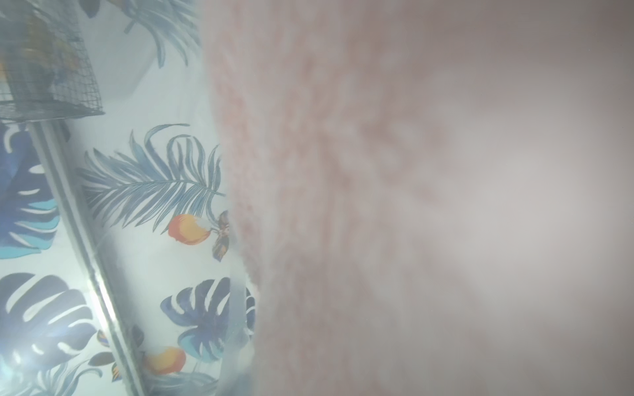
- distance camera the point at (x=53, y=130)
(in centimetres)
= 39.5
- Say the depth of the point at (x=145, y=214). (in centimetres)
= 46.5
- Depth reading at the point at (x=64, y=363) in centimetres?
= 46.5
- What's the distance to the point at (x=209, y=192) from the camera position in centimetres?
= 49.5
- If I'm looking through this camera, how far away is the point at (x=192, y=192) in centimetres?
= 48.5
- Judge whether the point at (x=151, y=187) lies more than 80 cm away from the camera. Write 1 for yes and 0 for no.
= 0
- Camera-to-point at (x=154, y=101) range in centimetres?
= 43.8
